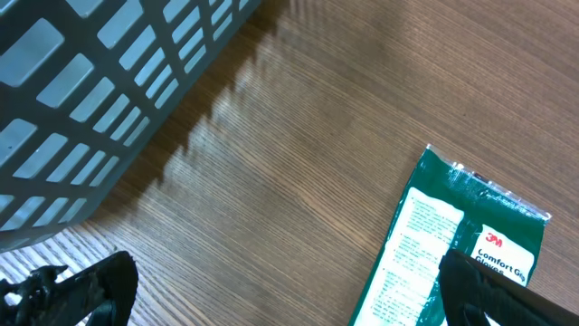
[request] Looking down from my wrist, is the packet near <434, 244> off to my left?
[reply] no
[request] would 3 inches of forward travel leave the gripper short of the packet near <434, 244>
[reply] yes
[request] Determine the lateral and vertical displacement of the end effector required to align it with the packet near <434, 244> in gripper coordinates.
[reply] 5.0 inches to the right / 4.1 inches down
